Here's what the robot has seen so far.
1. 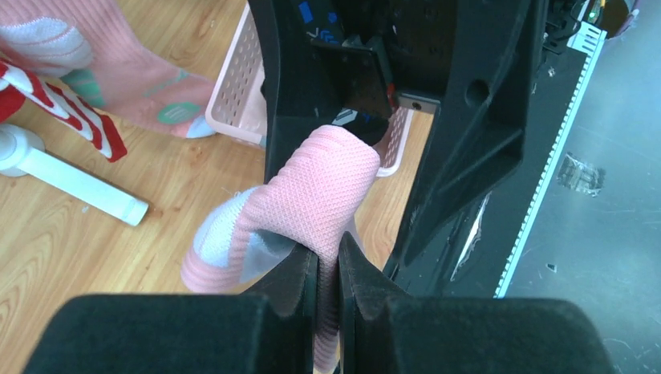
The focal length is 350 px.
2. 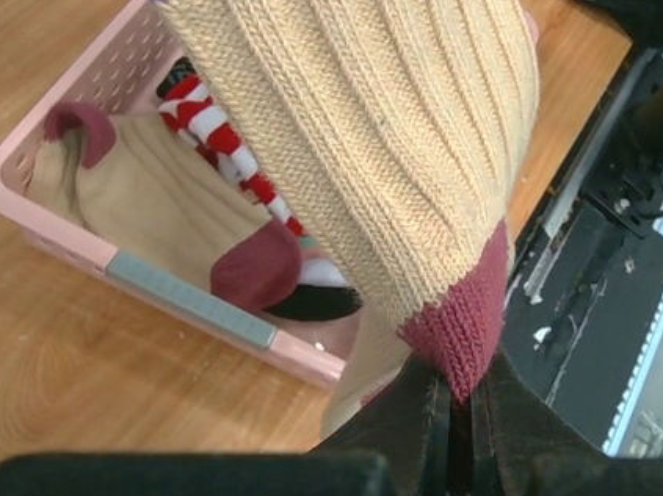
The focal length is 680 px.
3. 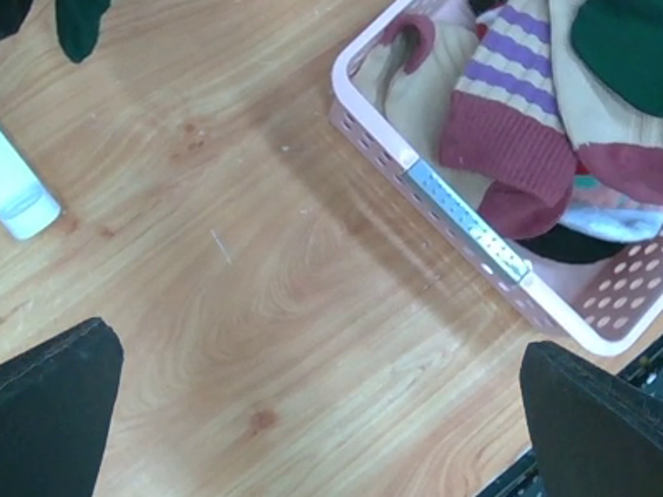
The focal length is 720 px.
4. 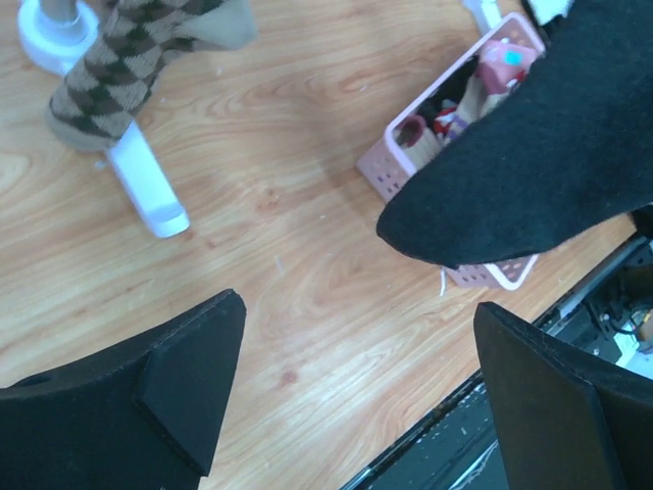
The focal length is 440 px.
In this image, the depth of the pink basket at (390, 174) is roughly 44.4 cm.
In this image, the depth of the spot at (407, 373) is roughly 46.1 cm.
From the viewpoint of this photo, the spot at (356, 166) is 48.6 cm away.
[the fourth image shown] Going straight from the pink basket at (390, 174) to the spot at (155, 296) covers 24.6 cm.
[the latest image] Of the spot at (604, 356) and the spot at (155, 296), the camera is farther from the spot at (604, 356).
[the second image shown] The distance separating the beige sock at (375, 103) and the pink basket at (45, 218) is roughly 25.4 cm.
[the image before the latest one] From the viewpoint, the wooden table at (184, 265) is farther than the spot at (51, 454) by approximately 30.4 cm.
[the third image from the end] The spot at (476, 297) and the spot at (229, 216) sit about 27.4 cm from each other.
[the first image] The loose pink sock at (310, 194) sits 11.3 cm from the camera.
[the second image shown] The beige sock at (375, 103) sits 10.5 cm from the camera.
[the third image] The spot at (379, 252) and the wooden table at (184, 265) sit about 11.7 cm from each other.
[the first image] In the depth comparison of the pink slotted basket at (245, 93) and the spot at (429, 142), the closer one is the spot at (429, 142).
